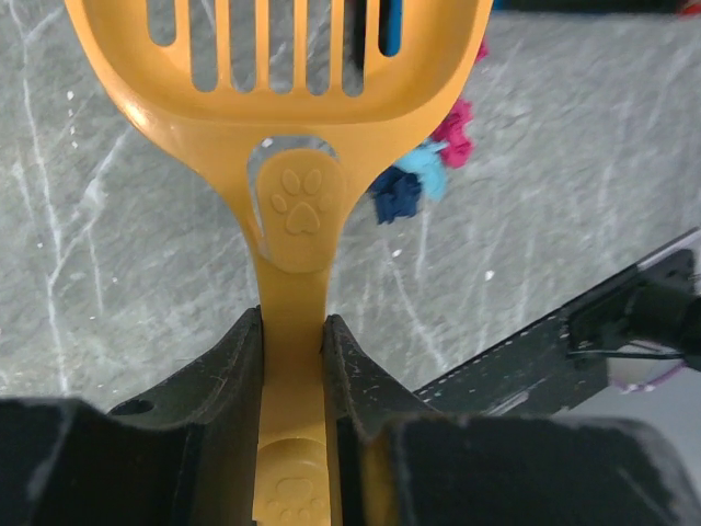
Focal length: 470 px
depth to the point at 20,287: 285 mm
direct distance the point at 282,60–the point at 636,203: 417 mm
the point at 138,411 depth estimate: 71 mm
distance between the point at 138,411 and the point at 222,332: 290 mm
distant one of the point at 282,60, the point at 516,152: The point at 516,152
